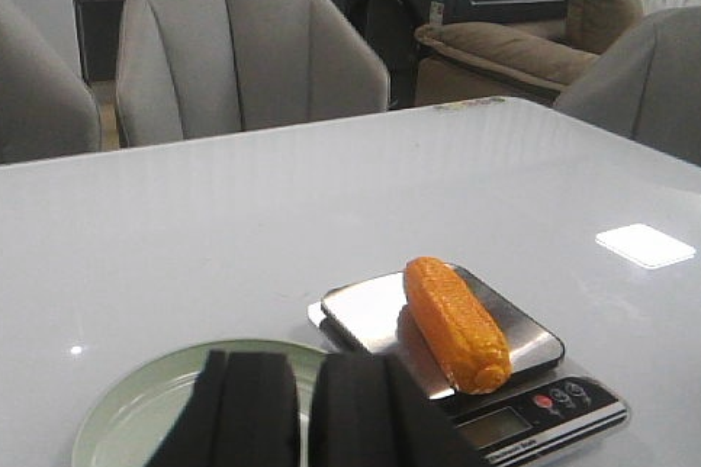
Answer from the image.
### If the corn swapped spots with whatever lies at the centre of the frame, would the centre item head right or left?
Right.

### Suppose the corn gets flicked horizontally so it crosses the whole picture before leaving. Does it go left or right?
Left.

